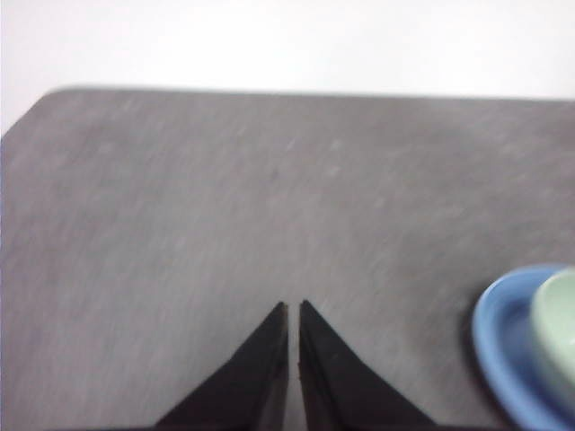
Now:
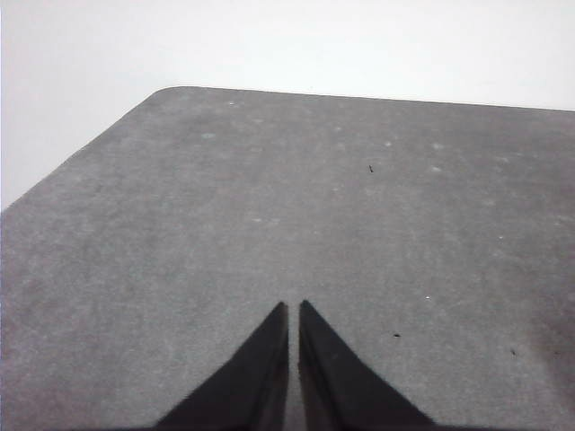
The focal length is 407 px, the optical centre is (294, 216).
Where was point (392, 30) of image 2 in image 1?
[287, 27]
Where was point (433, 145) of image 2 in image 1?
[331, 143]
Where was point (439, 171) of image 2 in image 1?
[336, 172]
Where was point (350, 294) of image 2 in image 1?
[256, 312]
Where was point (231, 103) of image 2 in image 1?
[127, 107]
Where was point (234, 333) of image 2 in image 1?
[146, 369]
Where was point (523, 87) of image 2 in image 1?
[410, 79]
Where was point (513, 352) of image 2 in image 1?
[392, 350]
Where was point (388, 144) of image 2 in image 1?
[289, 145]
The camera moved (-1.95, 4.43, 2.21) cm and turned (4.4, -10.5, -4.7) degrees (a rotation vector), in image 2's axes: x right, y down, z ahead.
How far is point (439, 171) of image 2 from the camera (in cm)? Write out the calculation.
Match in image 1: (336, 172)
Lens distortion: small
Without the rotation = (336, 172) rotated by (-4.4, 10.5, 4.7) degrees = (416, 209)
Disparity in y = 209 - 171 = 38 px
Pixels from centre = 209 - 216 = -7 px
Depth = (focal length · move down - pixels from centre · move ahead) / disparity = (407 · 4.43 - (-7) · 2.21) / 38 = (1803.01 - (-15.47)) / 38 = 1818.48 / 38 = 47.9 cm
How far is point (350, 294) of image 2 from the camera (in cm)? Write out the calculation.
Match in image 1: (256, 312)
Lens distortion: small
Without the rotation = (256, 312) rotated by (-4.4, 10.5, 4.7) degrees = (322, 345)
Disparity in y = 345 - 294 = 51 px
Pixels from centre = 345 - 216 = 129 px
Depth = (focal length · move down - pixels from centre · move ahead) / disparity = (407 · 4.43 - 129 · 2.21) / 51 = (1803.01 - 285.09) / 51 = 1517.92 / 51 = 29.8 cm
